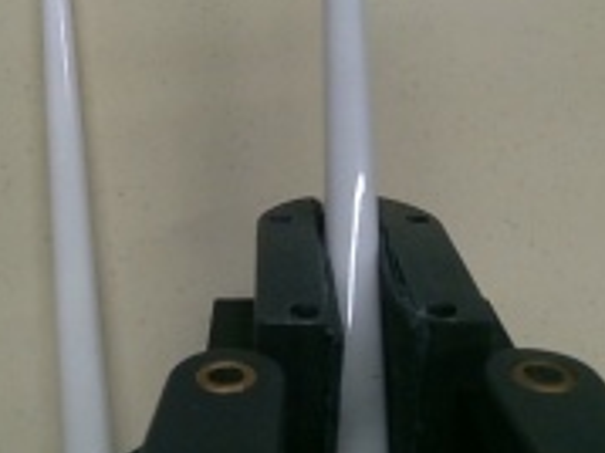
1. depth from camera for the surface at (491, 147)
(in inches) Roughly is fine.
About 5 inches.
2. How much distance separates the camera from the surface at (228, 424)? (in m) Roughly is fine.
About 0.06 metres.
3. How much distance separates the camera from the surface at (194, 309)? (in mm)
About 109 millimetres.
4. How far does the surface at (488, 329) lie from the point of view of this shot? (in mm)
About 71 millimetres.
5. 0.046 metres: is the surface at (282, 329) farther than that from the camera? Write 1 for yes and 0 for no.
1
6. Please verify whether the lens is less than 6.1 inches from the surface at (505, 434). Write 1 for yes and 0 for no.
1
